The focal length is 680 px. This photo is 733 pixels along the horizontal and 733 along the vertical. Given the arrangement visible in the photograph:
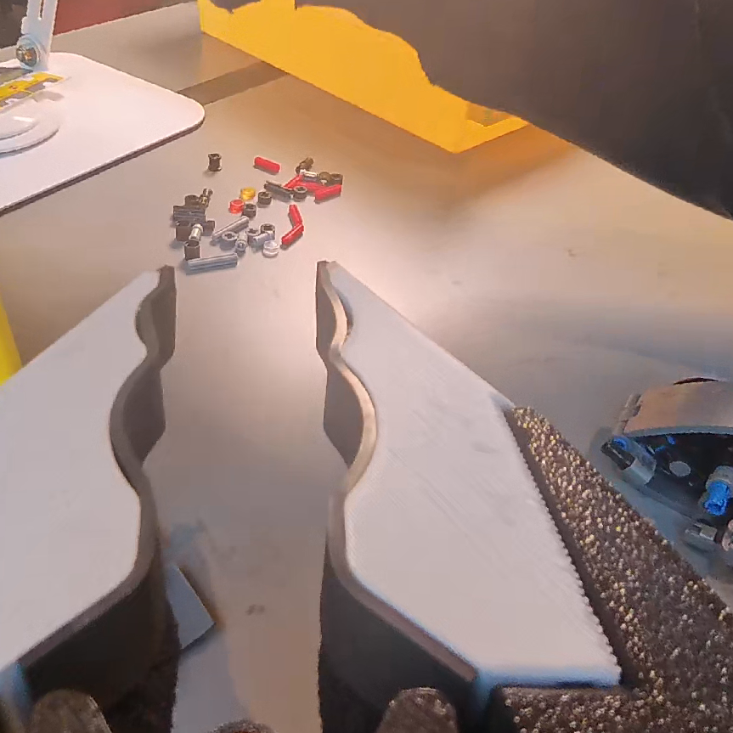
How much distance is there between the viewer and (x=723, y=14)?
0.26 meters

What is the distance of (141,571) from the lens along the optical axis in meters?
0.07

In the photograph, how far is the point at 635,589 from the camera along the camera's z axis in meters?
0.08

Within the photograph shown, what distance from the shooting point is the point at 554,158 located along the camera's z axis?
1.417 feet

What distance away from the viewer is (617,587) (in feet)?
0.25

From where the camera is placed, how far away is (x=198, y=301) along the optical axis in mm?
288

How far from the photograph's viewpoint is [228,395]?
0.826 ft
